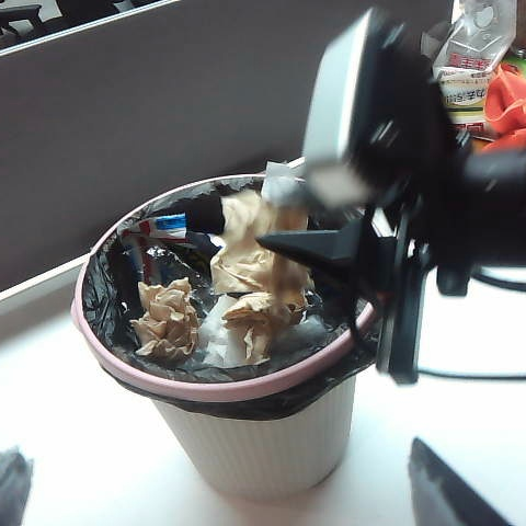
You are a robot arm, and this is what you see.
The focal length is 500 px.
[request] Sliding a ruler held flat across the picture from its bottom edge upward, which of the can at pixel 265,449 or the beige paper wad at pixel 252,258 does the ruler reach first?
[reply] the can
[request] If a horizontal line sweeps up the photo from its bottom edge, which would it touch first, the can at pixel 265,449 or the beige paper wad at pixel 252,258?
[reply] the can
